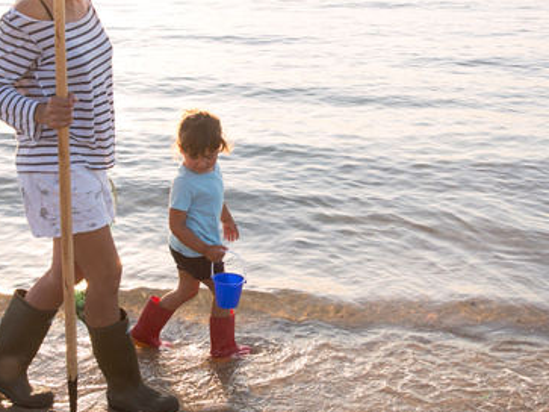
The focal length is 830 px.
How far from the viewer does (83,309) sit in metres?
3.80

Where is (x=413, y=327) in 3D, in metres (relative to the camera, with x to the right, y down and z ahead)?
(0.84, 0.73, 4.97)

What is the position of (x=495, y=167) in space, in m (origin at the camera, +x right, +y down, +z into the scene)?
(2.33, -0.41, 8.62)

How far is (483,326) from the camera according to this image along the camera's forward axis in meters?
5.00

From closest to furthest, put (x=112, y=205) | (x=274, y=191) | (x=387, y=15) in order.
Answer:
(x=112, y=205) → (x=274, y=191) → (x=387, y=15)

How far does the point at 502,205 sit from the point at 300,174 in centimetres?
209

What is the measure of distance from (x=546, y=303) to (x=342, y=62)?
34.3 feet

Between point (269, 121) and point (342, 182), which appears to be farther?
point (269, 121)

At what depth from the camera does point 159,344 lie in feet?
15.2

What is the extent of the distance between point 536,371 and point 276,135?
20.3 feet

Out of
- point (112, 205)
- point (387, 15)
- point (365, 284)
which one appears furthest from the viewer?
point (387, 15)

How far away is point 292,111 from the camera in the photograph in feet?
37.5

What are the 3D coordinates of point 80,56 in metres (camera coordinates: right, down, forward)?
(-0.77, -0.59, 3.30)

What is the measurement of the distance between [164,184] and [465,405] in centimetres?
470

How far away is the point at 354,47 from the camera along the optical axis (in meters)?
17.0

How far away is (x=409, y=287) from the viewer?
566 cm

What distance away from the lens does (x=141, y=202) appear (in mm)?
7609

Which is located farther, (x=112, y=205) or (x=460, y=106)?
(x=460, y=106)

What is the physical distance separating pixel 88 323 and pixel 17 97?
1.09 meters

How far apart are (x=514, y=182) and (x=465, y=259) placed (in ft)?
7.31

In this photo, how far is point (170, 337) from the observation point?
484 centimetres

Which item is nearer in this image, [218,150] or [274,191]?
[218,150]

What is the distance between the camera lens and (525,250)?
6.36 m
